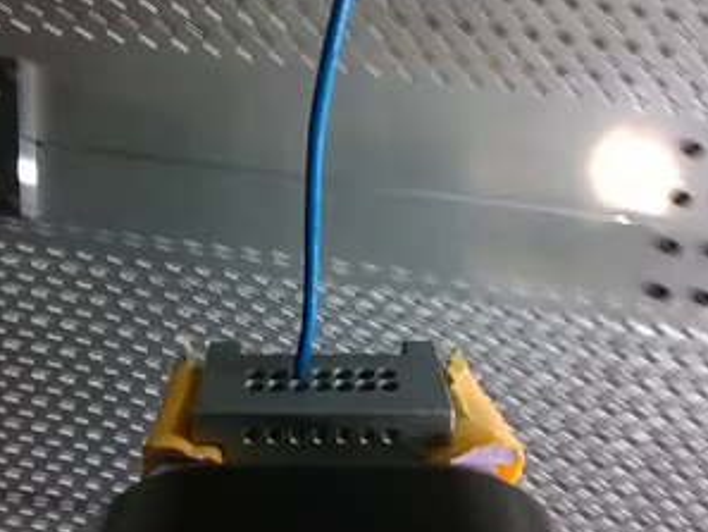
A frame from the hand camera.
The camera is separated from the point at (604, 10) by 44.0 cm.
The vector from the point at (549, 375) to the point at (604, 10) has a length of 23.2 cm.
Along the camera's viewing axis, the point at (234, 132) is 45.6 cm out.
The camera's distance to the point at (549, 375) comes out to 49.5 cm.
